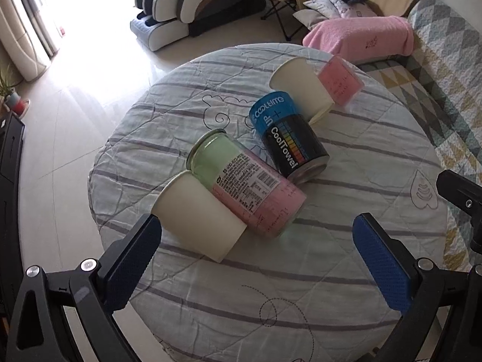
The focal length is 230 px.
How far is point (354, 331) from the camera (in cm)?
19.9
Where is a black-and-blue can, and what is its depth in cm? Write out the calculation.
Pixel: (288, 136)
Edges: (267, 150), (308, 123)
Apparent size = sqrt((308 - 267)**2 + (150 - 123)**2) = 49 px
Physical size ~ 6.2 cm
Distance from the camera = focal length * physical size / apparent size = 230 * 6.2 / 49 = 29.1 cm
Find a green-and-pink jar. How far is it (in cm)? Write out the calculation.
Pixel: (249, 188)
Edges: (225, 205), (262, 160)
Apparent size = sqrt((262 - 225)**2 + (205 - 160)**2) = 58 px
Physical size ~ 6.2 cm
Distance from the camera = focal length * physical size / apparent size = 230 * 6.2 / 58 = 24.6 cm
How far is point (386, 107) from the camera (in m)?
0.39
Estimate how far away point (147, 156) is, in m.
0.31
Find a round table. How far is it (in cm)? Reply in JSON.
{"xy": [335, 296], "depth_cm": 22.6}
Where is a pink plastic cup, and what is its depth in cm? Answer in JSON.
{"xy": [339, 81], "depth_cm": 34.4}
